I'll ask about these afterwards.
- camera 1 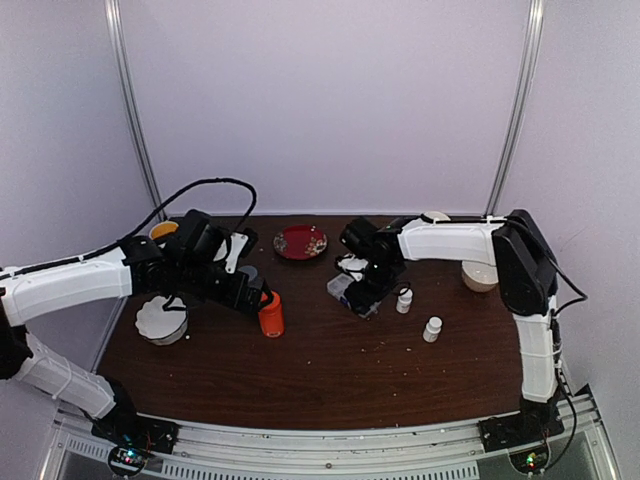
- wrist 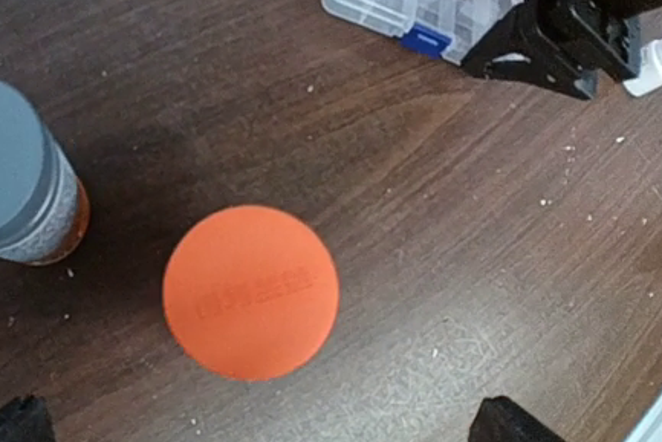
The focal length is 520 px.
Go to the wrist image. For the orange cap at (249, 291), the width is 2 inches.
